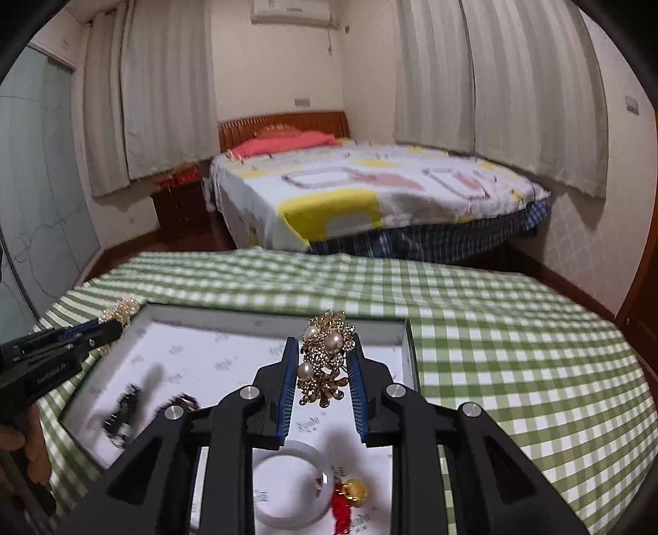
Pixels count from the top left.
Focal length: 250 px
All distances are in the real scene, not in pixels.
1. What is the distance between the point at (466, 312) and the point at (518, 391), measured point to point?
The distance is about 12.1 centimetres.
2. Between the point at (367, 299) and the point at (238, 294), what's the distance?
Looks like 17.1 centimetres.
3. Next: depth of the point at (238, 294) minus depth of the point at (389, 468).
About 18.9 centimetres further away.
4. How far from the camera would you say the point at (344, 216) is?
49.6 centimetres, roughly.
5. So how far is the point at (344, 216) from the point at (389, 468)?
My estimate is 44.5 centimetres.
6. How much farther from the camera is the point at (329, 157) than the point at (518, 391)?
Close to 94.1 centimetres.
